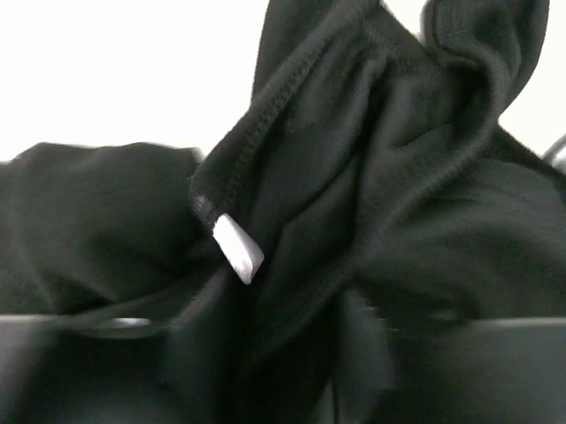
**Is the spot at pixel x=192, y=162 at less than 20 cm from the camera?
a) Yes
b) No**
a

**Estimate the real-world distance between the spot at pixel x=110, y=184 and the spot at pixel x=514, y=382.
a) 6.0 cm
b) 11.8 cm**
b

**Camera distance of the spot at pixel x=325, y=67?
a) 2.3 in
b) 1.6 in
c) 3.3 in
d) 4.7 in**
d

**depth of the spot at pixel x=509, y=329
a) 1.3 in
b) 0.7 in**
a

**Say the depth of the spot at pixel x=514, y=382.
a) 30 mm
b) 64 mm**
a

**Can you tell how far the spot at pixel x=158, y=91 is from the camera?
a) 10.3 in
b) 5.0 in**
b

